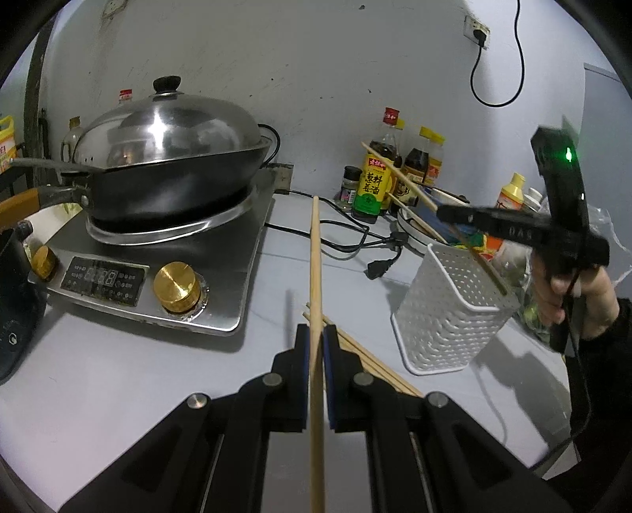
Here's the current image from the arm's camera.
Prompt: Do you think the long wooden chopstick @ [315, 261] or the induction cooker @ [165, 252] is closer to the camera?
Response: the long wooden chopstick

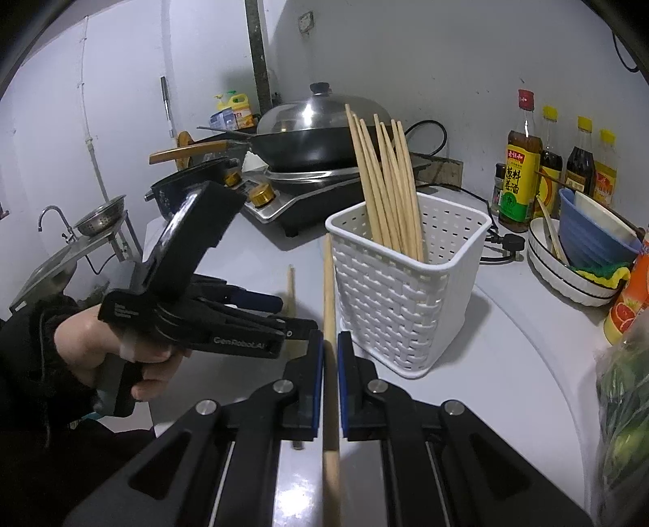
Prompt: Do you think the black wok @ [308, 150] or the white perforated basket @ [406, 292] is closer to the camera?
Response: the white perforated basket

